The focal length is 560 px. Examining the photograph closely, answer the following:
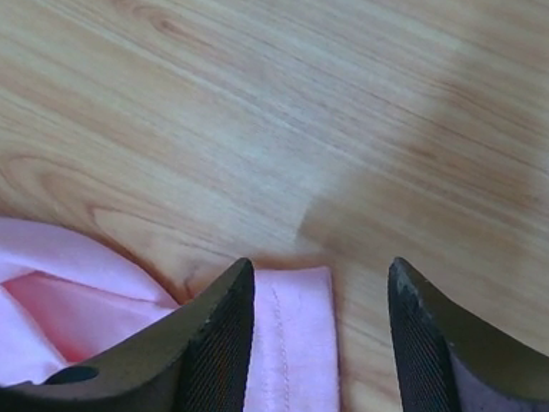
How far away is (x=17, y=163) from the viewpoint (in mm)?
197

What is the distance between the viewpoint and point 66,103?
0.183 m

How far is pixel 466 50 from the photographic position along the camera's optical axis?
13.6cm

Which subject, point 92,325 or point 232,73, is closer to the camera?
point 232,73

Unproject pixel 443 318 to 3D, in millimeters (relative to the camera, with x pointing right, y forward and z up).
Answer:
(31, 100, -21)

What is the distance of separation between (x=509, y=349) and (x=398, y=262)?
6.0 centimetres

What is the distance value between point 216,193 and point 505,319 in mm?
93

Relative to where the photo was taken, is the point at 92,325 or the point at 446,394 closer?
the point at 446,394

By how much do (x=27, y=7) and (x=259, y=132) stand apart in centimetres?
8.4

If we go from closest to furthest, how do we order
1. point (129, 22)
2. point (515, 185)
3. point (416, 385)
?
point (416, 385) < point (515, 185) < point (129, 22)

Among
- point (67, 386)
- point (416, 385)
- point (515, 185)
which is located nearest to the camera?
point (67, 386)

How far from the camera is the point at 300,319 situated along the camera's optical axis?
0.556 feet

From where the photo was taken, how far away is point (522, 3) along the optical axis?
5.05 inches

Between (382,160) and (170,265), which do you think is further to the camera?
(170,265)

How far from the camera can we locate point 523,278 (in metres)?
0.147

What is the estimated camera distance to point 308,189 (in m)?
0.162

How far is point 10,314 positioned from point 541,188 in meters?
0.171

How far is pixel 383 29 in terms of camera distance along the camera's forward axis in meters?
0.142

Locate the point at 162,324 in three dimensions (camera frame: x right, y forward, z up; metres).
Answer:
(-0.020, 0.103, -0.021)

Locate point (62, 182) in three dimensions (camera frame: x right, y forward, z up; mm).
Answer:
(-71, 192, 8)

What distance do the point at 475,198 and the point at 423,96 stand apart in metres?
0.031

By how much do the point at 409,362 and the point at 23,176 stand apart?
149 millimetres

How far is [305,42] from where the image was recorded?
150 millimetres
